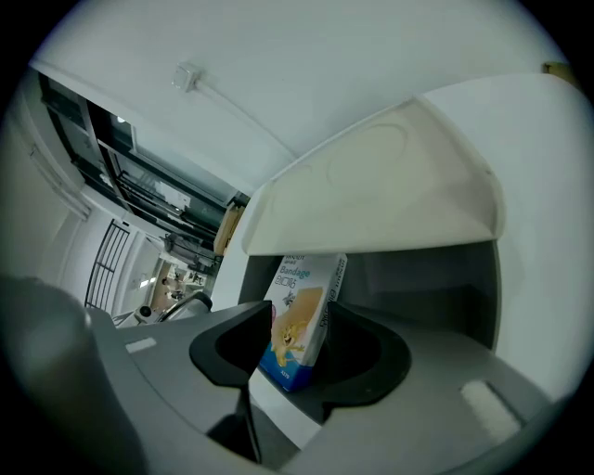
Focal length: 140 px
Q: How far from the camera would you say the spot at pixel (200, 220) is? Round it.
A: 188 centimetres
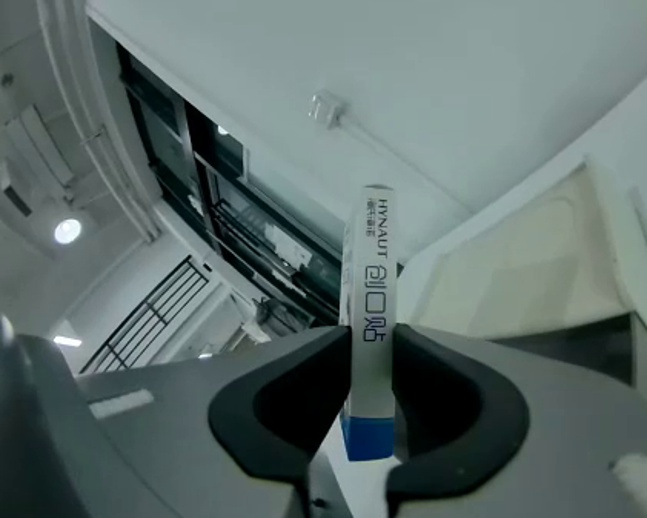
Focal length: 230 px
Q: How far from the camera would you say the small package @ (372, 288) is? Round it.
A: 11 centimetres
